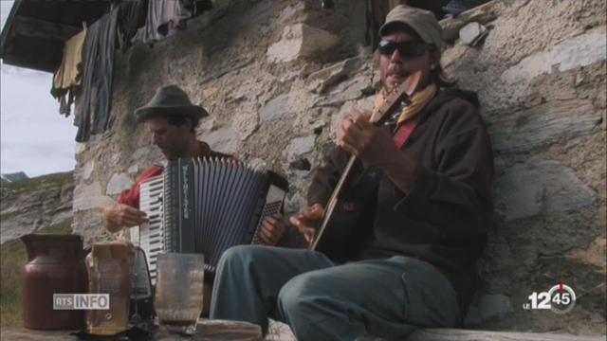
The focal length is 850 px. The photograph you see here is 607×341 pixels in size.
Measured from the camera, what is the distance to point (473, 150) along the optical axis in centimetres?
266

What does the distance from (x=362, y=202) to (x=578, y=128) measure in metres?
0.76

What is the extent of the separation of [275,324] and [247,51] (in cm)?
173

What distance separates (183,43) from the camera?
526 cm

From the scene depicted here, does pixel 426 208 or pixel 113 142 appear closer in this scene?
pixel 426 208

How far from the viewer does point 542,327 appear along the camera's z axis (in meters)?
2.79

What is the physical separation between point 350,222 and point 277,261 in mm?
315

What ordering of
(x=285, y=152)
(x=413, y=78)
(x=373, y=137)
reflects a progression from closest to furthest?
(x=373, y=137), (x=413, y=78), (x=285, y=152)

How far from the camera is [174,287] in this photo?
7.04 feet

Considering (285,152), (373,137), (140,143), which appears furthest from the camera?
(140,143)

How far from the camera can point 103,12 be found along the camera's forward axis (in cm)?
677

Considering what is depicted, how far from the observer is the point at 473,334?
254cm

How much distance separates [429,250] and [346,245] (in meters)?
0.41

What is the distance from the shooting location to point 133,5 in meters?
5.50

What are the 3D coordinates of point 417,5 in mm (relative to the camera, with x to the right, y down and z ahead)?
(603, -873, 4465)

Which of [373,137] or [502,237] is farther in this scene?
[502,237]

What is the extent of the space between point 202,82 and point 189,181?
4.78ft

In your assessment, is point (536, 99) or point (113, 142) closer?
point (536, 99)

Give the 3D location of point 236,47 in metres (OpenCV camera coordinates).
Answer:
(-0.37, -0.69, 4.73)

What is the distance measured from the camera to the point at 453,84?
3.18m

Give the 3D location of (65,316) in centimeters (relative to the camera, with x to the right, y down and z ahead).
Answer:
(-59, 36, 210)

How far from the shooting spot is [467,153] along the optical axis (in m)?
2.67

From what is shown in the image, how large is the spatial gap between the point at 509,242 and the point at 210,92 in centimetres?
241
